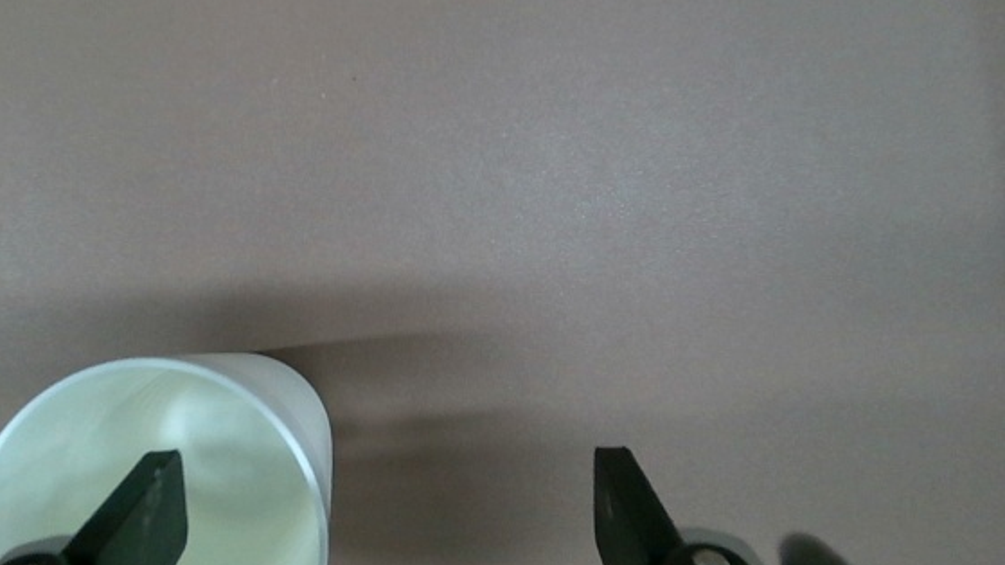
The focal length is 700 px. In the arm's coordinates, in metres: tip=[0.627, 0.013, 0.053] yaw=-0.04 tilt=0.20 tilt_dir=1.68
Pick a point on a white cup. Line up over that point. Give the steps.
White cup: pixel (247, 425)
Spot straight below the gripper: (403, 408)
Gap right in the picture ≈ -0.050 m
Gap up in the picture ≈ -0.005 m
Picture right, in the arm's axes = (cos(yaw), sin(yaw)) = (cos(-0.04), sin(-0.04)) = (0.999, -0.040)
Picture up, in the arm's axes = (-sin(yaw), cos(yaw)) = (0.040, 0.999)
Move = gap right · picture right + gap up · picture up = -0.050 · (0.999, -0.040) + (-0.005) · (0.040, 0.999) = (-0.050, -0.003) m
Target = tip + move = (0.627, 0.013) + (-0.050, -0.003) = (0.577, 0.010) m
Length of the move = √((-0.050)² + (-0.003)²) = 0.050 m
Lined up already (within 0.02 m)? 0.050 ≥ 0.02, so no
